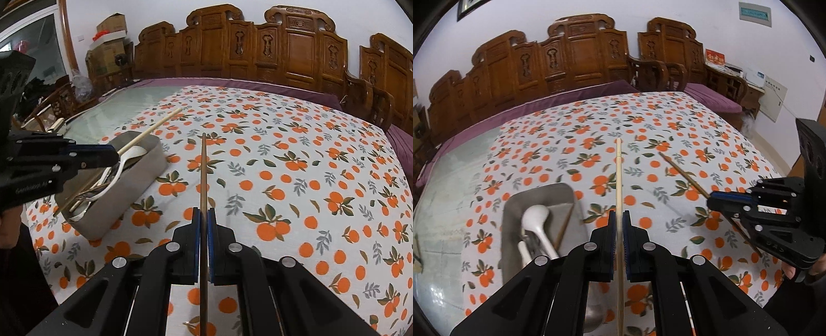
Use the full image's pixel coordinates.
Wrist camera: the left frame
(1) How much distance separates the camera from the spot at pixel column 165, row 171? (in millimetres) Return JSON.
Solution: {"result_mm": 304}
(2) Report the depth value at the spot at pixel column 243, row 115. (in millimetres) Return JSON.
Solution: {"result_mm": 439}
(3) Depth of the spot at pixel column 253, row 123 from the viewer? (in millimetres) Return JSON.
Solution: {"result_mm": 403}
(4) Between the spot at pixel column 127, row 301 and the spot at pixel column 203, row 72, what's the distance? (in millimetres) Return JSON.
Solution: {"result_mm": 1537}
